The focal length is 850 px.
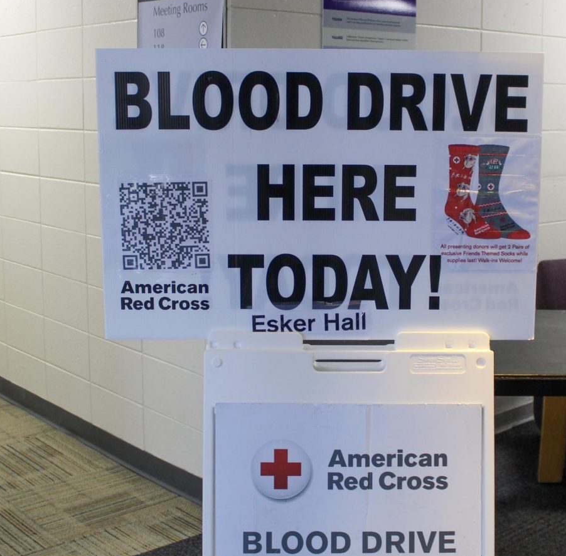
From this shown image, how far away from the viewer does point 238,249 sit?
1.26 metres

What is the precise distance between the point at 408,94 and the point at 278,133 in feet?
0.66

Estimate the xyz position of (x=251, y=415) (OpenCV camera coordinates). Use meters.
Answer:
(-0.05, 0.20, 1.26)

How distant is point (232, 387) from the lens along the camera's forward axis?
4.12 ft

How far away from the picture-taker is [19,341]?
4038 millimetres

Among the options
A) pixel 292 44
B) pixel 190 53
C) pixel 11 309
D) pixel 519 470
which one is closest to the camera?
pixel 190 53

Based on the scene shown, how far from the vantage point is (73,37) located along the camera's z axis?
336 centimetres

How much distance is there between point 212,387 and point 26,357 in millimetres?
2959

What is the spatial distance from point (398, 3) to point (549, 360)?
1.45m

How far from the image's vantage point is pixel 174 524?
115 inches

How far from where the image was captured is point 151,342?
125 inches

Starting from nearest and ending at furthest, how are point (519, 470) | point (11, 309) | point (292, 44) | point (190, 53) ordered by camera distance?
point (190, 53) < point (292, 44) < point (519, 470) < point (11, 309)

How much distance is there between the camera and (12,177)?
3.93 metres

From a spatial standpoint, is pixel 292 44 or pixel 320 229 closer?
pixel 320 229

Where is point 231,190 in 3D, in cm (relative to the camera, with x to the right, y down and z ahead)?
(-8, -13, 125)

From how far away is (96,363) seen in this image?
11.5 ft

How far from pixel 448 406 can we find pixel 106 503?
216cm

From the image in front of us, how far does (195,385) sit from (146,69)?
1886 mm

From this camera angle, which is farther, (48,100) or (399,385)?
(48,100)

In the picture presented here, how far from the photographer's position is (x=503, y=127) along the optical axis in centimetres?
123

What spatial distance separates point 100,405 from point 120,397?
17 cm

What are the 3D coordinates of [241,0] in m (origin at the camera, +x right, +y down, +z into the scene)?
(-0.13, -0.85, 2.58)

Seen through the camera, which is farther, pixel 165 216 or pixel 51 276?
pixel 51 276
